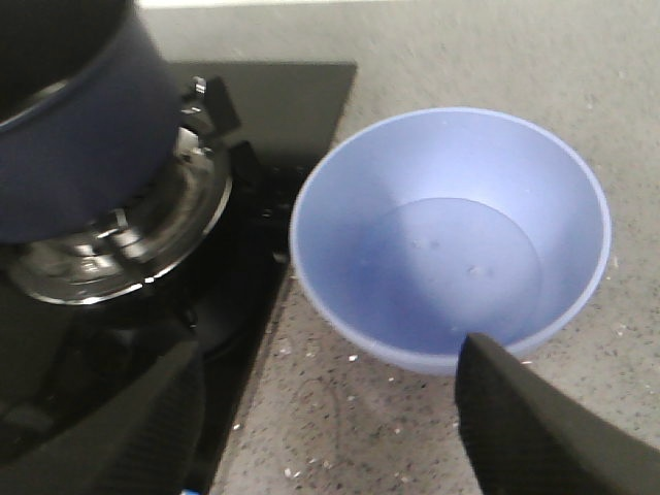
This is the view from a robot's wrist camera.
What depth would a depth sensor at the camera report for the spot at pixel (521, 165), in inches? Answer in JSON. -> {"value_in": 11.0}
What depth would a depth sensor at the camera report for the spot at pixel (117, 228), in inches? Answer in JSON. -> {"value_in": 12.3}
What depth would a depth sensor at the camera report for the spot at pixel (494, 25), in inches? Answer in JSON. -> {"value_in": 17.0}
What depth would a depth sensor at the camera report for the spot at pixel (606, 326), in inches? Answer in JSON. -> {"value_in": 10.7}
What depth would a depth sensor at the camera report for the spot at pixel (618, 241), in inches? Answer in JSON. -> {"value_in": 11.7}
What depth would a depth sensor at the camera report for the spot at pixel (224, 389), in inches? Answer in JSON. -> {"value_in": 11.3}
In this photo, does the spot at pixel (575, 368) lie less than 5.1in from the point the shot was taken from? Answer in JSON. -> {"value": false}
Estimate the distance that separates the spot at pixel (618, 241) and the spot at pixel (117, 228). Use inches. Answer in JSON. -> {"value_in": 11.8}
